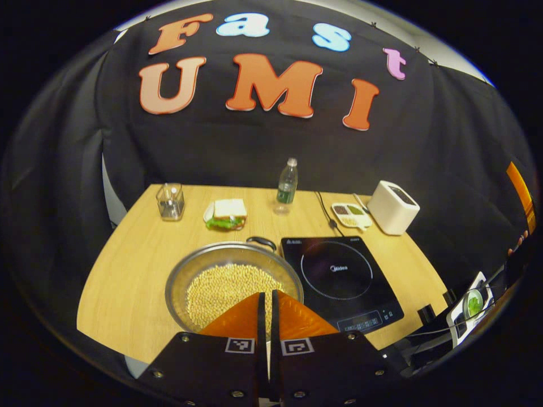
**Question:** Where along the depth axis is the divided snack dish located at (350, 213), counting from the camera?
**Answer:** About 25.5 inches from the camera.

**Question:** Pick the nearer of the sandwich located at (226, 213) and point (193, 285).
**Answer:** The nearer one is point (193, 285).

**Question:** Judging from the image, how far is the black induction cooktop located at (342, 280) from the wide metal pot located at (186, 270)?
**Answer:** roughly 13.2 inches

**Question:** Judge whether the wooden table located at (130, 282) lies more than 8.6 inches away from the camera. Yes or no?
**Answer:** yes

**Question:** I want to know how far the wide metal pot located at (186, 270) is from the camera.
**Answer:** 12.7 inches.

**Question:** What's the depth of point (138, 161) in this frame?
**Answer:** It's roughly 27.8 inches from the lens.

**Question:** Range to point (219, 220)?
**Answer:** 20.5 inches from the camera.

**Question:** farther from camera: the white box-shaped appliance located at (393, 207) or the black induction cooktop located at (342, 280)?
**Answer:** The white box-shaped appliance is the more distant one.

